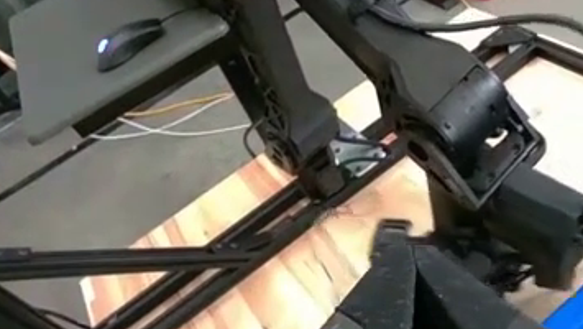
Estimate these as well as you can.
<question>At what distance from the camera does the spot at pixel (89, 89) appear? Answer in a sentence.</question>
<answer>In this image, the depth of the spot at pixel (89, 89) is roughly 35.1 in.</answer>
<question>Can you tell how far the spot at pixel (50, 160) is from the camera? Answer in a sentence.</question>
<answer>The camera is separated from the spot at pixel (50, 160) by 107.4 in.</answer>
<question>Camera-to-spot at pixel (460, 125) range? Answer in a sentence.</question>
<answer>The z-distance from the camera to the spot at pixel (460, 125) is 13.4 in.</answer>
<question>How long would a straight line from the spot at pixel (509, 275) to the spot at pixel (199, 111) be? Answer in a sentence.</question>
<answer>From the spot at pixel (509, 275) to the spot at pixel (199, 111) it is 85.3 in.</answer>
